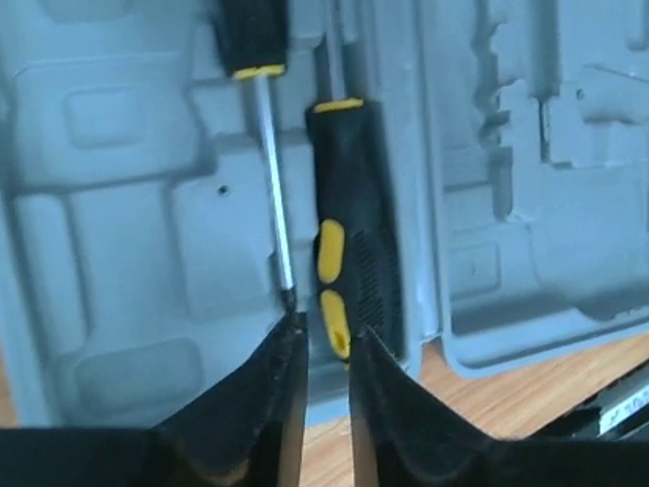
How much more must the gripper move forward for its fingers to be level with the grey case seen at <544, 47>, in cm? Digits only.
11.2
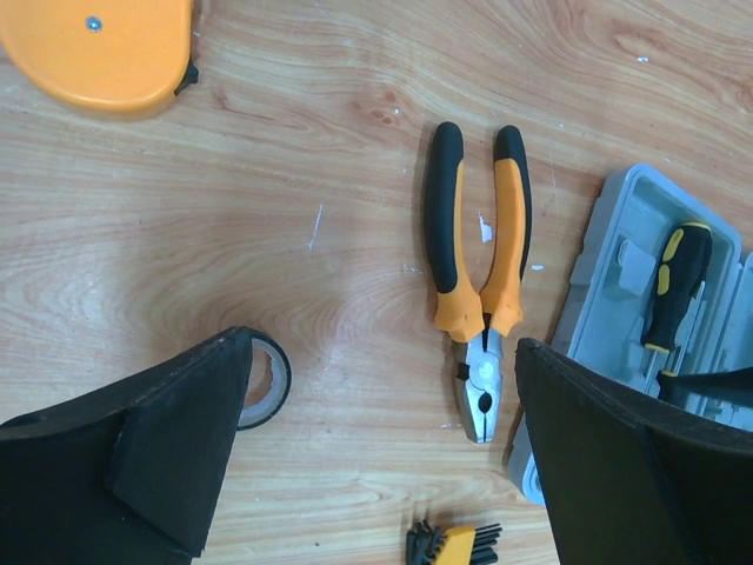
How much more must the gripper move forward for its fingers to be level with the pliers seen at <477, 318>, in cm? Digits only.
5.3
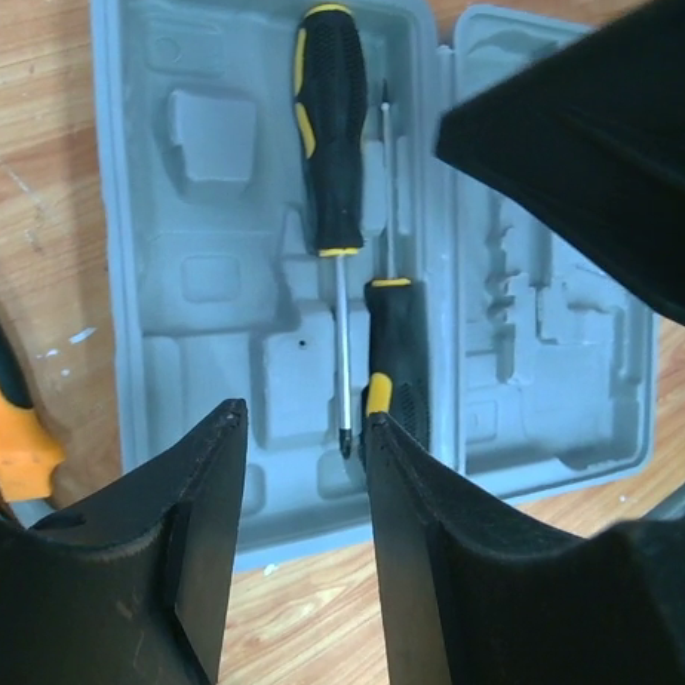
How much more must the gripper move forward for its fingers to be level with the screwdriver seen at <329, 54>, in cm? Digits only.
12.0
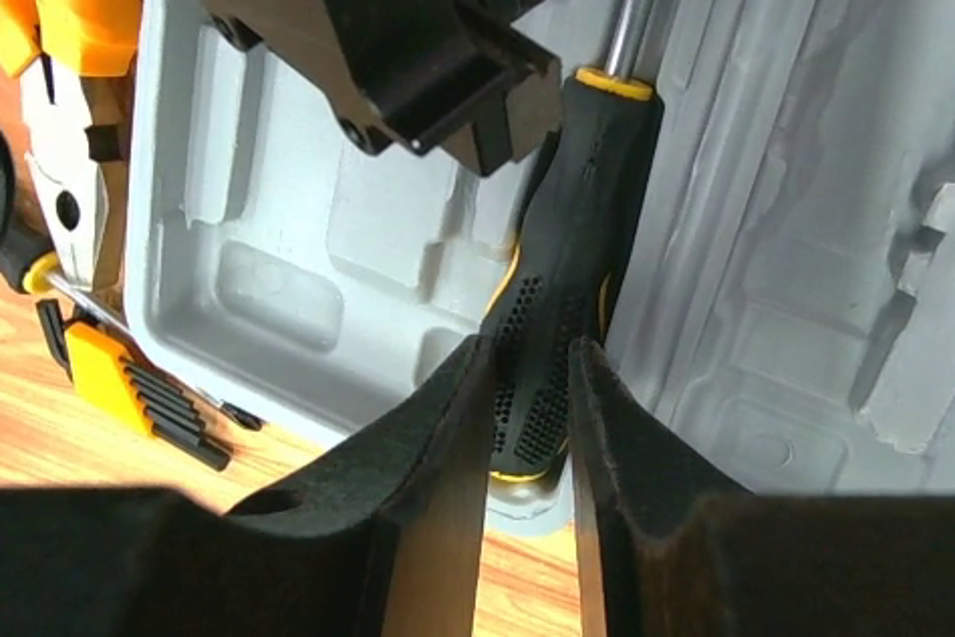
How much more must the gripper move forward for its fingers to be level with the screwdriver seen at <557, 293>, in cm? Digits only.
0.9
